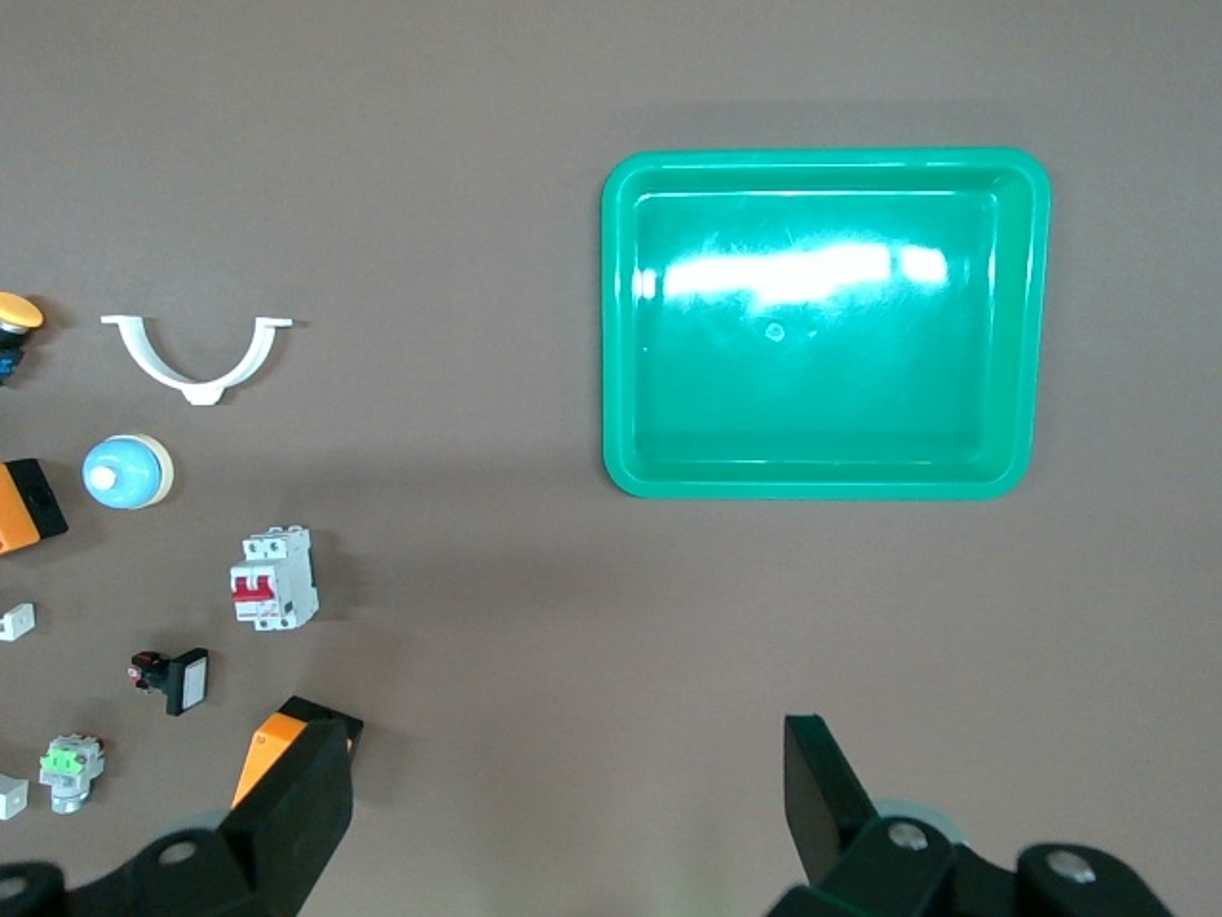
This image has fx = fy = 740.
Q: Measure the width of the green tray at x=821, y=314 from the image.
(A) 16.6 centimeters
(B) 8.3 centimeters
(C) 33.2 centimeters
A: C
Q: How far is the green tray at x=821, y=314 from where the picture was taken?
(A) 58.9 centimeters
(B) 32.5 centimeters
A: A
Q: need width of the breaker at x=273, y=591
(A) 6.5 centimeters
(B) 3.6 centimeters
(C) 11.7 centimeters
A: A
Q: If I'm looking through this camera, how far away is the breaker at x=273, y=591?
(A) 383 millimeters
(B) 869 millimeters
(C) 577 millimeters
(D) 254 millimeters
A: C
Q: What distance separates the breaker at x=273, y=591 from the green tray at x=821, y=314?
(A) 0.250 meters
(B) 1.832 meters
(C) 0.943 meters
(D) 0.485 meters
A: D
